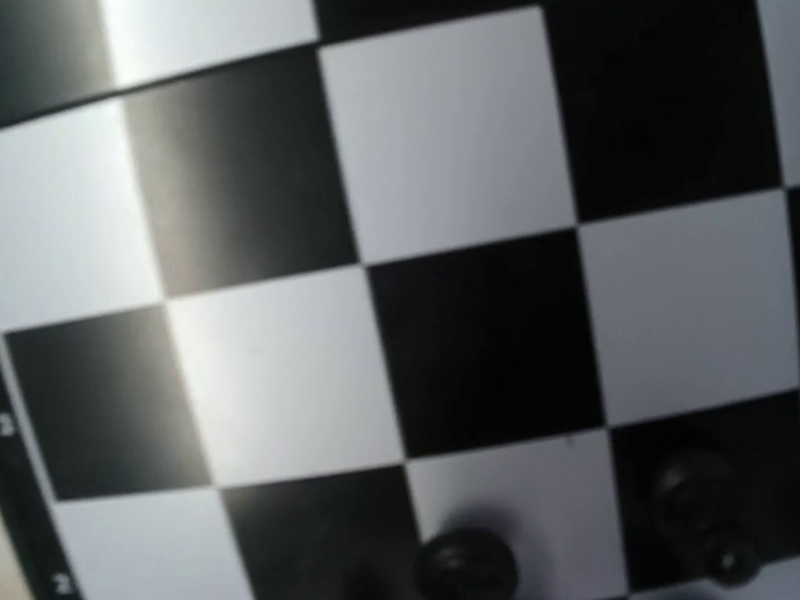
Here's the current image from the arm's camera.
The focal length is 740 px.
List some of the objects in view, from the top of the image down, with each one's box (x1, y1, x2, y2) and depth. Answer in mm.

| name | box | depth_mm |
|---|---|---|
| black chess piece | [652, 450, 761, 587] | 106 |
| black chess piece | [415, 529, 519, 600] | 102 |

